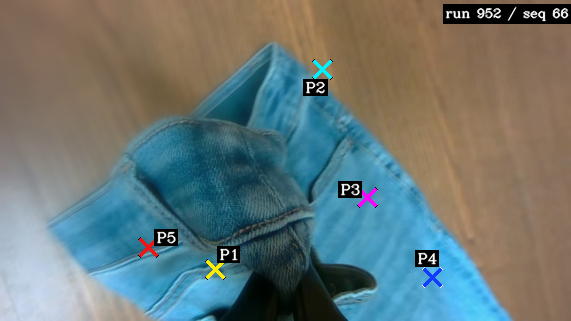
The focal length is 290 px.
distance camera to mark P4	12.1 inches
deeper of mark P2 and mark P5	Mark P2
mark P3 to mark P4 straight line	4.7 inches
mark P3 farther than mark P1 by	2.1 inches
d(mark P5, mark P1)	2.1 inches
